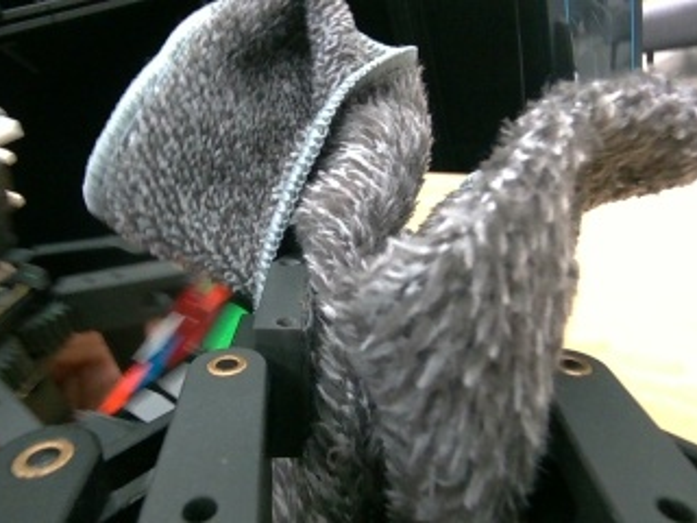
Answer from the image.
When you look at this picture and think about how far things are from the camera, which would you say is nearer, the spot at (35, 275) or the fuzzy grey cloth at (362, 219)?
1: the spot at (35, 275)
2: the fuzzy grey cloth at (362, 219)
2
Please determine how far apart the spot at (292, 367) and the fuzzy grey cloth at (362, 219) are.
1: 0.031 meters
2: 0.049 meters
1
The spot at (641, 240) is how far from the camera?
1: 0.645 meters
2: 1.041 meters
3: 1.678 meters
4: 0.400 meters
4
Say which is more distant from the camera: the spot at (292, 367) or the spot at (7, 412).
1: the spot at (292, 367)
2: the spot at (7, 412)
2
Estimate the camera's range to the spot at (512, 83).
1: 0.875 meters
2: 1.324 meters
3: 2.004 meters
2
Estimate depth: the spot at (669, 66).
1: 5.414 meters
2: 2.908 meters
2
